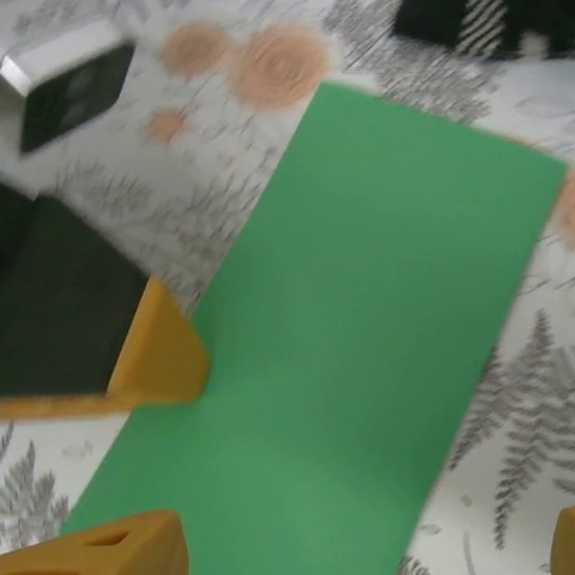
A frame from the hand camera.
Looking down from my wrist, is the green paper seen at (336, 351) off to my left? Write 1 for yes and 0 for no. 1
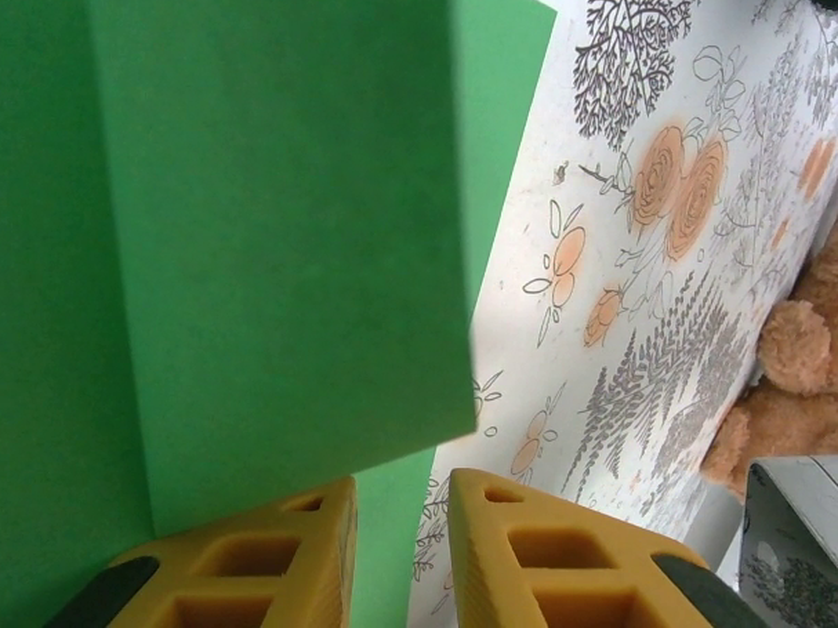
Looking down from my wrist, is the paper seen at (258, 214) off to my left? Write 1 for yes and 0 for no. 1
